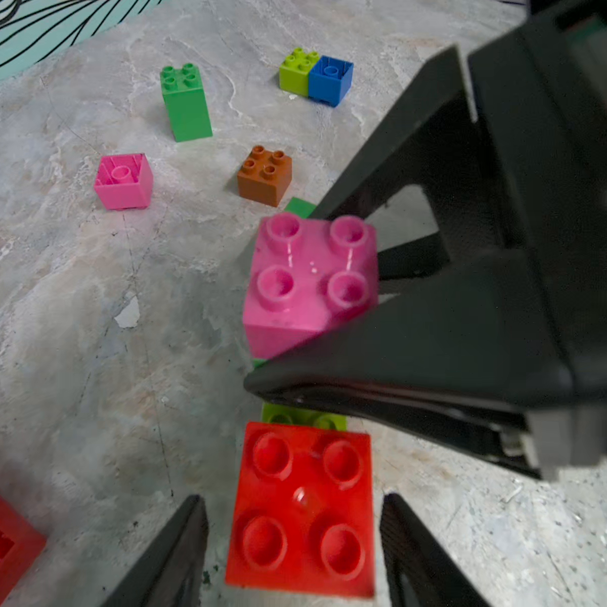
Distance from the claw tips to the red two-by-two lego brick at [303, 509] is estimated at 2.1 cm.
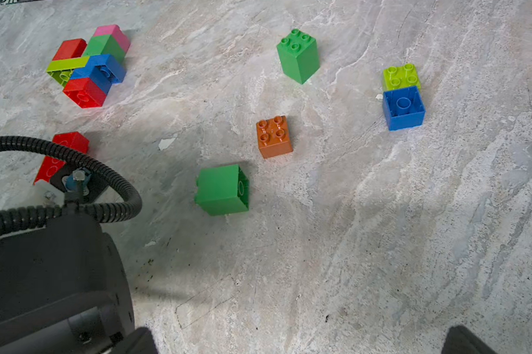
Distance from the claw tips to the green brick at [222, 189] is estimated at 18.7 cm.
